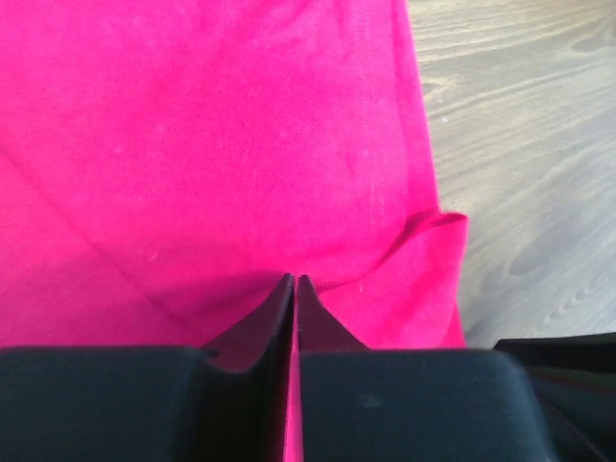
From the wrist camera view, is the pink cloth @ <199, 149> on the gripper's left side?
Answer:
yes
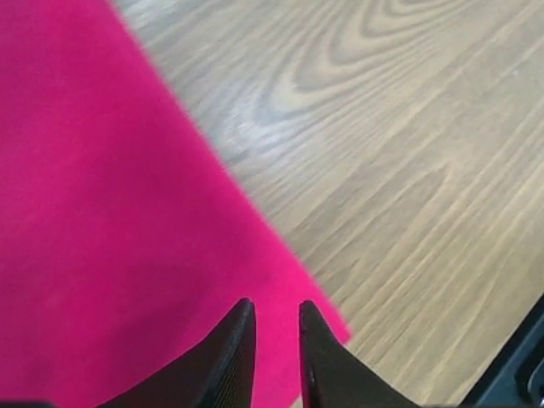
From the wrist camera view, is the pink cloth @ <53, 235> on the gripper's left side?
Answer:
yes
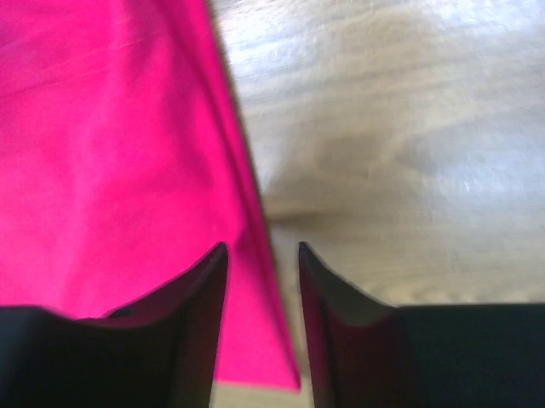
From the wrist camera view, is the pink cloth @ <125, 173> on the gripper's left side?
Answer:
yes
